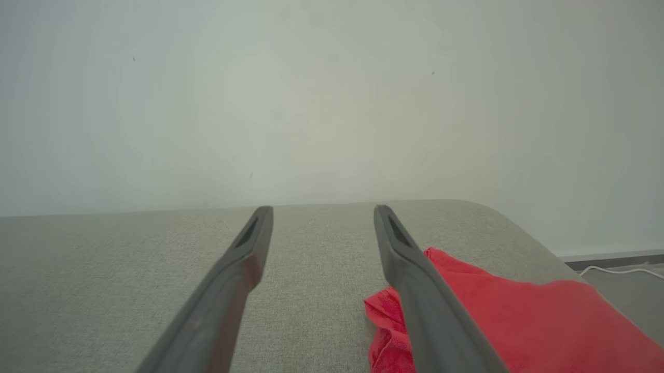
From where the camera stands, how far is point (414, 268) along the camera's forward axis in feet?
0.254

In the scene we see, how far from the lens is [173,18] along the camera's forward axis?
431 mm

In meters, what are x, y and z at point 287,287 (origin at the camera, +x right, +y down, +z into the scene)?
(-0.043, 0.101, 0.252)

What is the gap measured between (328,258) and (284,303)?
2.90 inches

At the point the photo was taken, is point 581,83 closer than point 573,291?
No

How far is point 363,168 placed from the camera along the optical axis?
0.548 metres

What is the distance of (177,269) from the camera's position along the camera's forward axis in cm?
27.3

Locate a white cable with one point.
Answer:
(632, 270)

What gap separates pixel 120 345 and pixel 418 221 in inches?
13.84

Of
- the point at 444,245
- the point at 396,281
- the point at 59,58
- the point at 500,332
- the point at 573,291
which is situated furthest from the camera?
the point at 59,58

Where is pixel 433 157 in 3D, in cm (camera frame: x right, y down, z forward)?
(21.9, -5.7, 54.1)

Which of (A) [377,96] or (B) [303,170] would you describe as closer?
(A) [377,96]

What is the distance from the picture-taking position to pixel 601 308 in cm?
19.1

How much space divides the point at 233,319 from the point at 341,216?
313 millimetres

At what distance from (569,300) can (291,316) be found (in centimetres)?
23.5

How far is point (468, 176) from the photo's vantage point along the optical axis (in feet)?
1.832

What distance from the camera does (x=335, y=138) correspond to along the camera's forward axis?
0.522 metres

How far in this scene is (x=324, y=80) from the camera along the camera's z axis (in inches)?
18.81

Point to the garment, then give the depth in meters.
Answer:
(519, 321), 0.191 meters
